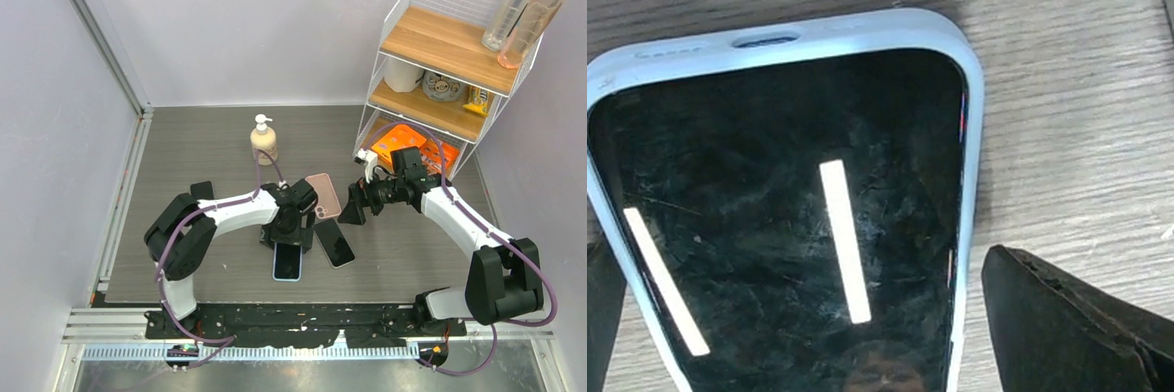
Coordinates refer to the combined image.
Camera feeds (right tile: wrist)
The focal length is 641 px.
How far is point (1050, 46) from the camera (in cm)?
12.3
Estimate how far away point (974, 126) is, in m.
0.121
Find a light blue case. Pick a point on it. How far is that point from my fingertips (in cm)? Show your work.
Where the fingertips would meet: pixel (805, 258), depth ≈ 14.9 cm
Light blue case: pixel (784, 253), depth ≈ 13.8 cm
Forward = object depth − fingertip depth = 13.8 − 14.9 = -1.1 cm
Right of the fingertips ≈ -0.4 cm
Down from the fingertips ≈ -0.3 cm
Straight-line distance = √(forward² + right² + down²) = √((-1.1)² + (-0.4)² + (-0.3)²) = 1.2 cm
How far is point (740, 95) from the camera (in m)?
0.111
